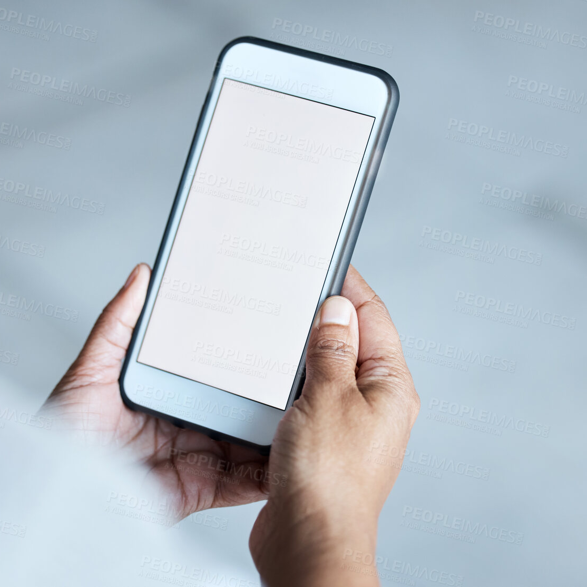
The dark phone case, length end to end, in centimeters?
13.8cm
What's the dark phone case's width, in centimeters?
6.4cm
The smartphone — how long is it, in centimeters?
13.6cm
What's the depth of the dark phone case in this frame, in centimeters?
23.1cm
